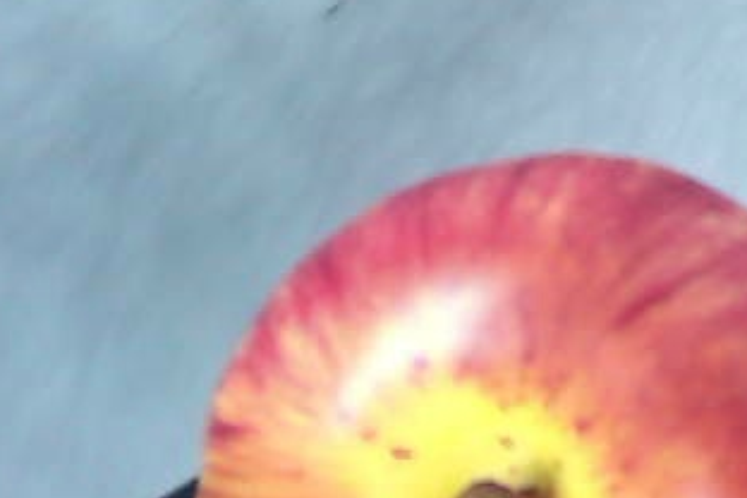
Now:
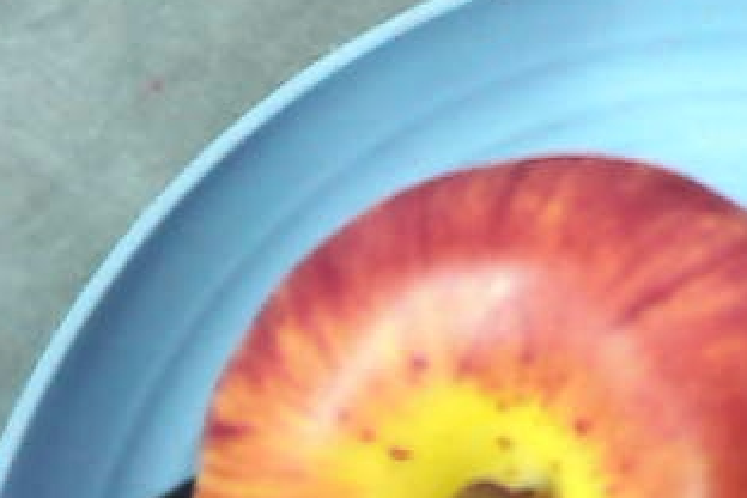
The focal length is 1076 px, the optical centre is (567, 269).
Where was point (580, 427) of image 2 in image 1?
moved
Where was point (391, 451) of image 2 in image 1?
moved
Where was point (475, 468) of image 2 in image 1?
moved
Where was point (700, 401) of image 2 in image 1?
moved
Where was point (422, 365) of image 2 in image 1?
moved
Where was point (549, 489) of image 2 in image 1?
moved
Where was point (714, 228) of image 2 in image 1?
moved
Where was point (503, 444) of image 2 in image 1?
moved
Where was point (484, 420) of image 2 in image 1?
moved
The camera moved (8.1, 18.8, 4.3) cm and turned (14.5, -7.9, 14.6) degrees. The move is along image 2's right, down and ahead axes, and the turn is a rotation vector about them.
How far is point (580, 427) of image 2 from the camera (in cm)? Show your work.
In image 1: it moved, so can't triangulate
Estimated depth: about 8.5 cm
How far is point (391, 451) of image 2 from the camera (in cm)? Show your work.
In image 1: it moved, so can't triangulate
Estimated depth: about 8.7 cm
